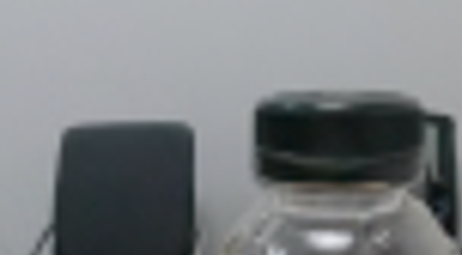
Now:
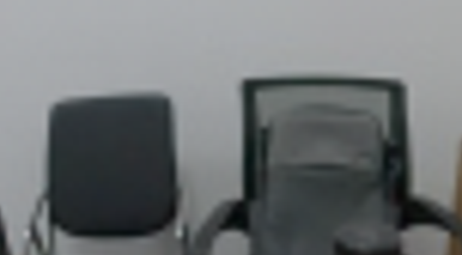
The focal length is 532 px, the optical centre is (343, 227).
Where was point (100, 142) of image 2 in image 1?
[111, 171]
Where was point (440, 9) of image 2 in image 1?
out of view
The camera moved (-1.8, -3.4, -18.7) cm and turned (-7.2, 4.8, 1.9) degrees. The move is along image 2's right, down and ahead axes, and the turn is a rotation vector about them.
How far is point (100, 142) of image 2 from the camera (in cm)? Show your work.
Same point in image 1: (111, 171)
Lens distortion: too large to triangulate
Depth by eye ≈ 134.5 cm
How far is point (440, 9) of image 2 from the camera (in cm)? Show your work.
Same point in image 1: out of view, so can't triangulate
Depth by eye ≈ 159.9 cm
